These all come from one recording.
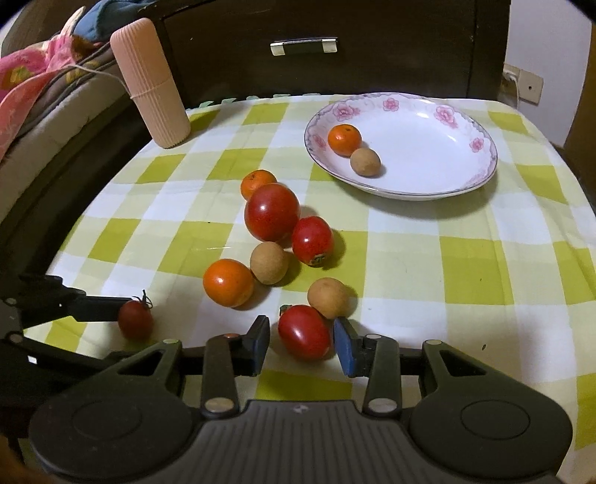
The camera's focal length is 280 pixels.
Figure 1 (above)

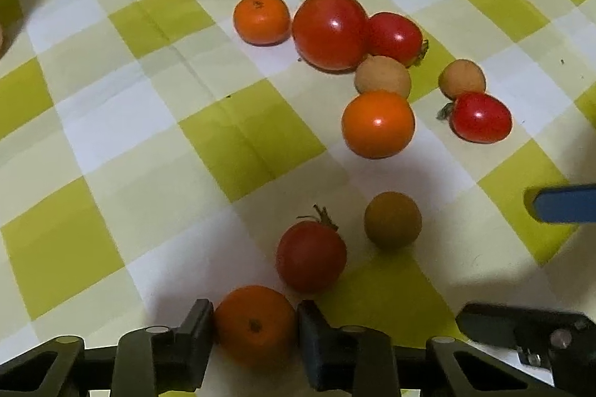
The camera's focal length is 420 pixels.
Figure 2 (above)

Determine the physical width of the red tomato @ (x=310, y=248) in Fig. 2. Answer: The physical width of the red tomato @ (x=310, y=248) in Fig. 2 comes out to 29 mm.
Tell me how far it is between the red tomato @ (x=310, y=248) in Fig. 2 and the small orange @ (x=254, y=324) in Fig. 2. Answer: The actual distance between the red tomato @ (x=310, y=248) in Fig. 2 and the small orange @ (x=254, y=324) in Fig. 2 is close to 37 mm.
